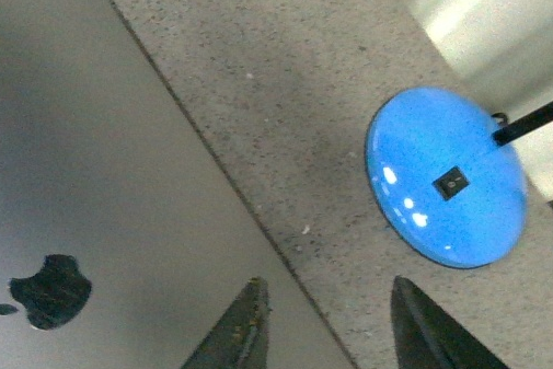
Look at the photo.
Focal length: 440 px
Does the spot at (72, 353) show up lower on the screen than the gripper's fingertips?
yes
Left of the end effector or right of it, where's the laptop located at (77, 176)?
left
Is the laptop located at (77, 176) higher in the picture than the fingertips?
yes
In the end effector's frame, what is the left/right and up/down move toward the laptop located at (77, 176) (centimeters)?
left 11.3, down 3.2
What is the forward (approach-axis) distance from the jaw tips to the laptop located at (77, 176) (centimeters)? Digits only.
11.7
